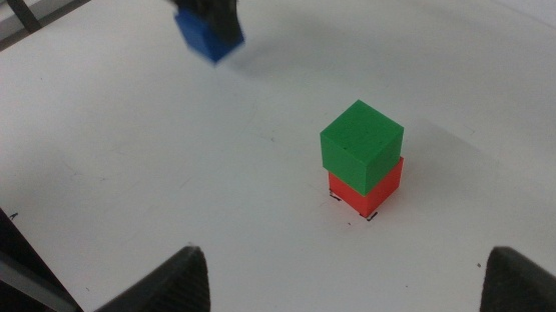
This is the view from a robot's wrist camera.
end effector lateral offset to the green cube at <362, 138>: right by 2.7 centimetres
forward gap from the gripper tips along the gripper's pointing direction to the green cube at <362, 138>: 26.0 centimetres
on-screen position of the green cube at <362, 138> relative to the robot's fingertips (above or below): above
